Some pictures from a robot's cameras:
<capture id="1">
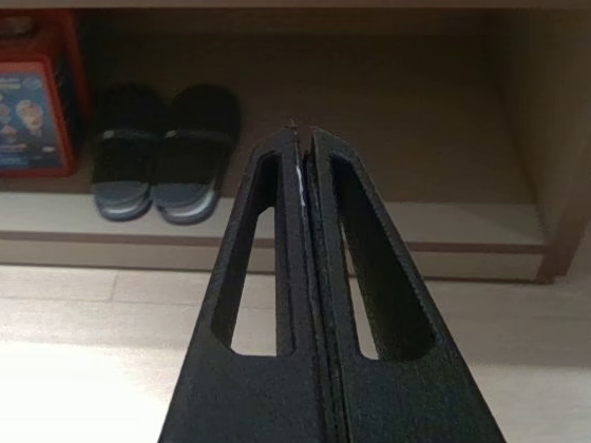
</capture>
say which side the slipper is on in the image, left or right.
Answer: Left.
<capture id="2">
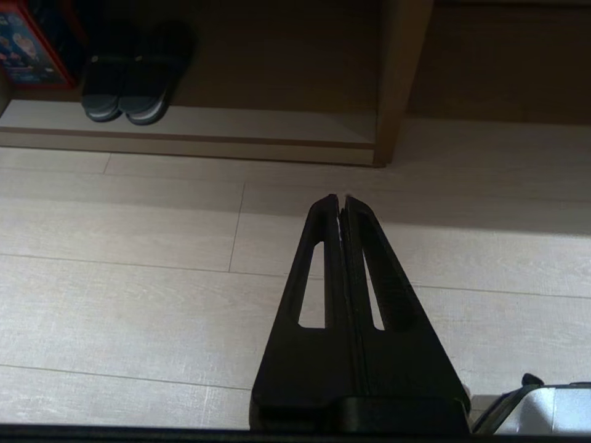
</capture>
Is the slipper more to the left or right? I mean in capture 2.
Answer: Left.
